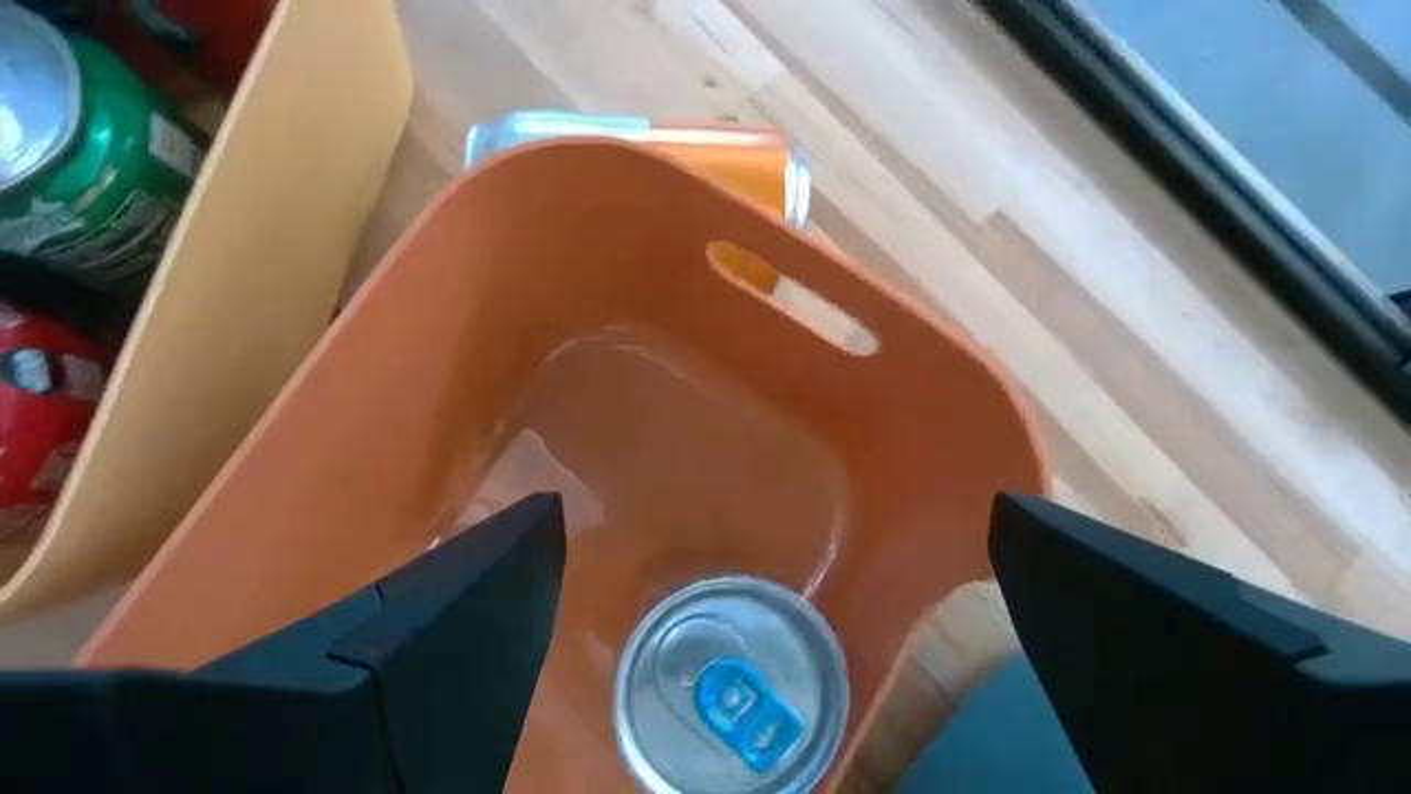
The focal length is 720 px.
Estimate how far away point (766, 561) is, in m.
0.29
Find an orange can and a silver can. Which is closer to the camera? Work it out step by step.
Orange can: pixel (737, 153), depth ≈ 25.9 cm
Silver can: pixel (733, 664), depth ≈ 15.8 cm
Depths: 15.8 < 25.9
Closer to the camera: silver can
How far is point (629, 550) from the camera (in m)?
0.29
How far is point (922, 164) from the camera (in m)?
0.33
